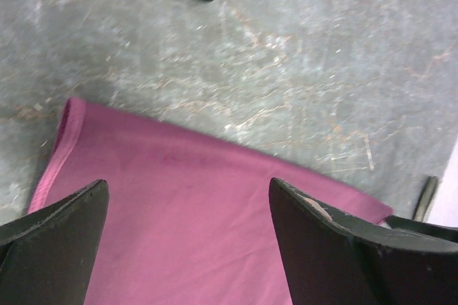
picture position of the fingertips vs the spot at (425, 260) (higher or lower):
higher
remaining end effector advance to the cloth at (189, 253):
0.7 cm
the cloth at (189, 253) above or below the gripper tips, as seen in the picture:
below
